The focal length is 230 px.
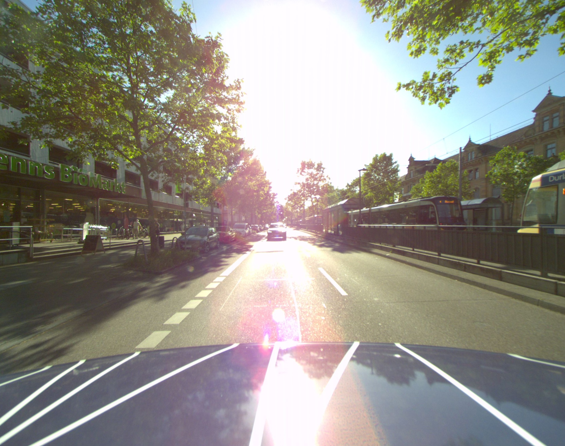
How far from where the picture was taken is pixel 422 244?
8.24 m

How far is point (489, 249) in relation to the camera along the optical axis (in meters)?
5.58

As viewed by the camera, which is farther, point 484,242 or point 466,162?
point 466,162

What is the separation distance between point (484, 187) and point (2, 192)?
64482 millimetres

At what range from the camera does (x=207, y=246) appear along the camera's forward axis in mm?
13067

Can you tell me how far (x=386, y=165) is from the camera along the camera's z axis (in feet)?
117

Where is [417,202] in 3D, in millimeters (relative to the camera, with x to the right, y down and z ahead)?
(11513, -1751, 20193)

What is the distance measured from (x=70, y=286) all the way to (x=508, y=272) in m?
10.7

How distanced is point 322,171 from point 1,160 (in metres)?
32.9

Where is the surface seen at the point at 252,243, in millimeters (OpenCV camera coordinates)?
(-2565, 1758, 19950)

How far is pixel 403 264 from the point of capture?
822 centimetres

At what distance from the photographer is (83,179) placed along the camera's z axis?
12018mm

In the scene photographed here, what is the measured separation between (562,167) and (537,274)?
18.8 ft

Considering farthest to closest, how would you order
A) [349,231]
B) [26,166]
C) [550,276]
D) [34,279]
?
[349,231]
[26,166]
[34,279]
[550,276]

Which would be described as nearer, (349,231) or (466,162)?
(349,231)

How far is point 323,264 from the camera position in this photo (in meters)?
9.31

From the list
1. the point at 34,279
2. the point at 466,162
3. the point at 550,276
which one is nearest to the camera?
the point at 550,276

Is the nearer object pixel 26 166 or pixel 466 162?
pixel 26 166

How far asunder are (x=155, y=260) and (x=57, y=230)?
34.9 ft

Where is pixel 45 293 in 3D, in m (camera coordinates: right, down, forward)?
(-5.76, 1.70, 5.54)

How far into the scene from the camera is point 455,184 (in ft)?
124

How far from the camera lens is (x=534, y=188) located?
27.1 ft

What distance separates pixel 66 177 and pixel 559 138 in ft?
177
